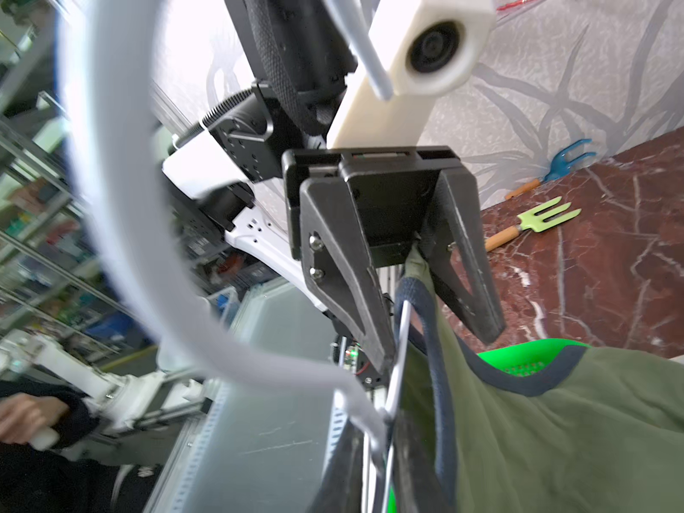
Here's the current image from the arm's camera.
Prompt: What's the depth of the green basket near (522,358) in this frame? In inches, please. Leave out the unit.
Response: 13.1

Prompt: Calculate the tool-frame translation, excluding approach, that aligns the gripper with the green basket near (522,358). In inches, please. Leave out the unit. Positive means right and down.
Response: (6.5, 6.2)

